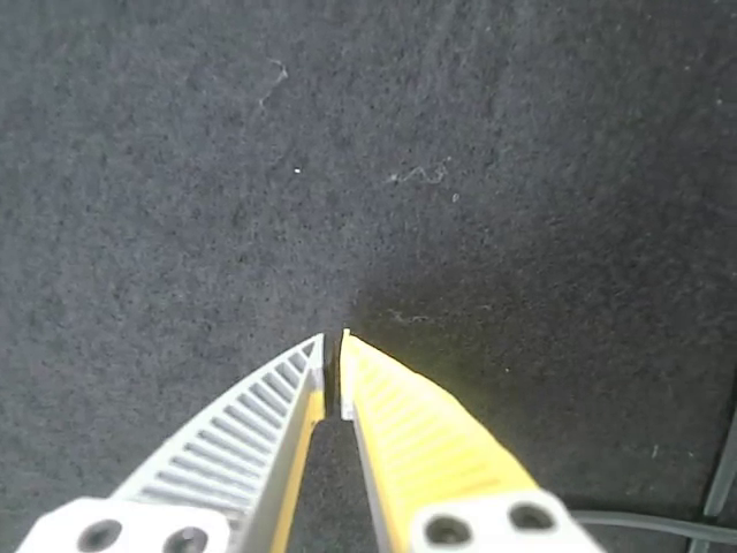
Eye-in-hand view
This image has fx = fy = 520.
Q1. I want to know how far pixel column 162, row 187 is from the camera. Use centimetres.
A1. About 13.1 cm

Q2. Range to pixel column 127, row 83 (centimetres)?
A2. About 12.6 cm

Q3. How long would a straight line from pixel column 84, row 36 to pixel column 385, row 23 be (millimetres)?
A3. About 71 mm

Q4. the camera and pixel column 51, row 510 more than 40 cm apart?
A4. No

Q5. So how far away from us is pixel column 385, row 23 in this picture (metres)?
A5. About 0.121 m

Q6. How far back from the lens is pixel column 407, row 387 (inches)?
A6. About 4.2 in

